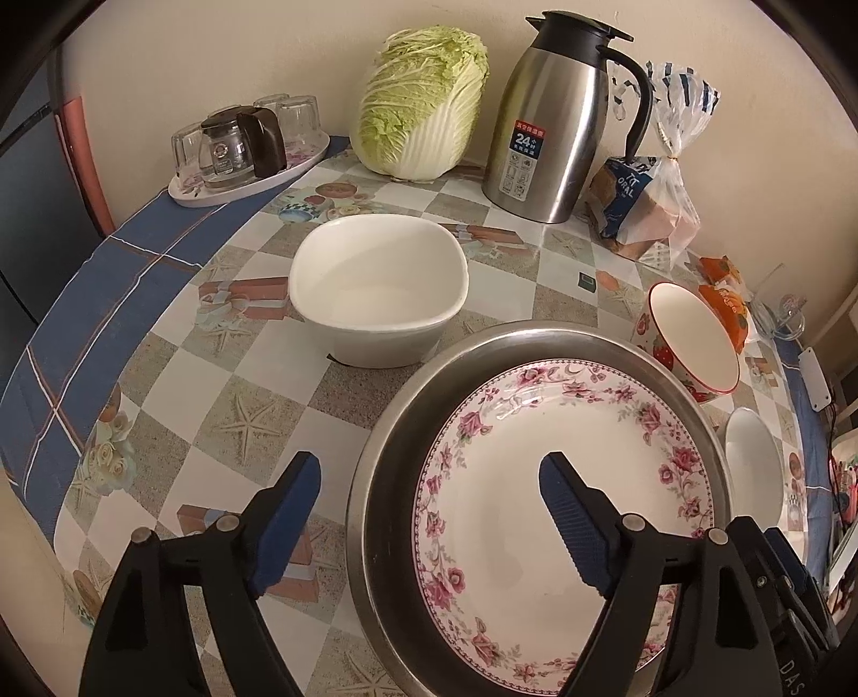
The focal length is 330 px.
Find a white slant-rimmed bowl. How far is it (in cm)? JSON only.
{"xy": [376, 284], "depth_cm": 26.5}
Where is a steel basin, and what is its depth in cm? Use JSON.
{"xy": [374, 509], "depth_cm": 12.4}
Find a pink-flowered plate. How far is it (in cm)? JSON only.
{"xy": [508, 599], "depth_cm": 13.0}
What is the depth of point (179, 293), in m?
0.245
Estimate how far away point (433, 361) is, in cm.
16.5
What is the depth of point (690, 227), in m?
0.272
